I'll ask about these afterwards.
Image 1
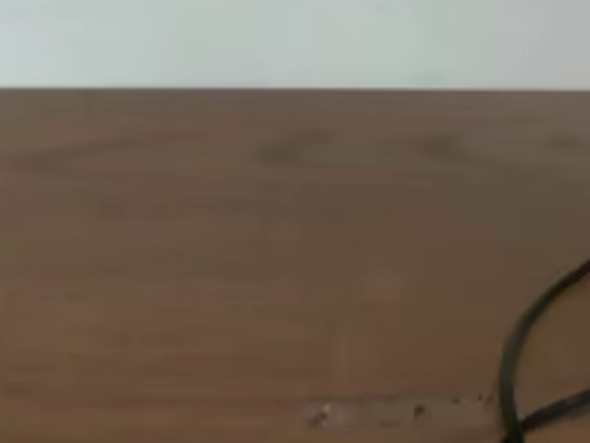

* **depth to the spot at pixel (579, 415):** 36.1 cm
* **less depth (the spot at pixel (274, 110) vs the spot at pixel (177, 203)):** the spot at pixel (177, 203)
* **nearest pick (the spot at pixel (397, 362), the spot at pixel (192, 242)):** the spot at pixel (397, 362)
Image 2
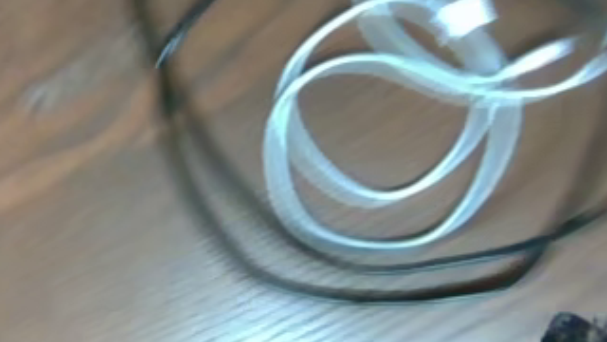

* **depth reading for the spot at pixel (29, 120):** 29.6 cm
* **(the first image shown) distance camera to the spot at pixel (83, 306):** 40.7 cm
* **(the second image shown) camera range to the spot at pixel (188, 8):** 28.4 cm
